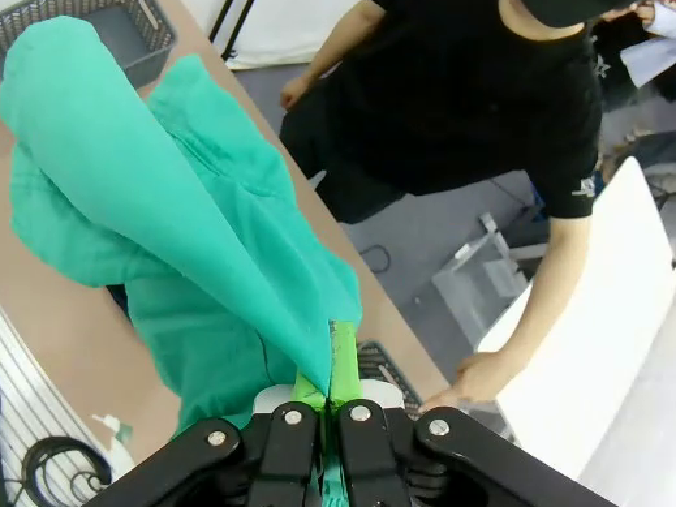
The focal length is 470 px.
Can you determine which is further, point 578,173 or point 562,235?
point 562,235

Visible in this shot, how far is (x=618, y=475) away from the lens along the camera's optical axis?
1511mm

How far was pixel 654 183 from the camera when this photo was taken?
9.285 ft

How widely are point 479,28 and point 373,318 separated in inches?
22.70

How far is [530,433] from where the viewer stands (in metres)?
1.101

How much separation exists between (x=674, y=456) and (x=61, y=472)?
1.966 m

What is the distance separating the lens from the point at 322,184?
111.0 cm

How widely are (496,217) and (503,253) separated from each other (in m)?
0.255

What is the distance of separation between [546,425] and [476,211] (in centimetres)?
139.1

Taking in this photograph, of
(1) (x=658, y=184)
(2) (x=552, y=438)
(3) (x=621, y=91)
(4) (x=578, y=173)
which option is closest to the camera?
(4) (x=578, y=173)

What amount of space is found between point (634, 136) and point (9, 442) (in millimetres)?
4121

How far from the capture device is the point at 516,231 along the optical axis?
2.328 metres

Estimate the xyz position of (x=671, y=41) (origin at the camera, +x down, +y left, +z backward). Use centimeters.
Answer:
(-92.9, -144.9, -155.2)

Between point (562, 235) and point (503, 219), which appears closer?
point (562, 235)

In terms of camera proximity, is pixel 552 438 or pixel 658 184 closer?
pixel 552 438

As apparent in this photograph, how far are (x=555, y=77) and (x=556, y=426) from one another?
38.16 inches

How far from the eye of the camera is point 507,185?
8.166ft

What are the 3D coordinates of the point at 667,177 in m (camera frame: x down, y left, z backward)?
(-0.529, -2.283, -2.710)

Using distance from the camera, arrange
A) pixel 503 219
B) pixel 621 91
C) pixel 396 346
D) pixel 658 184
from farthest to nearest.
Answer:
pixel 658 184 > pixel 503 219 > pixel 621 91 > pixel 396 346

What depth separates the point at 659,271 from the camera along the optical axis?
1551 mm

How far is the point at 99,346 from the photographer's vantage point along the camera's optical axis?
27.55 inches

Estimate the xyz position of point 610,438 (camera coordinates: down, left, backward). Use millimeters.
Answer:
(800, -1176, -1711)

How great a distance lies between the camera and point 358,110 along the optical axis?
2.779 feet
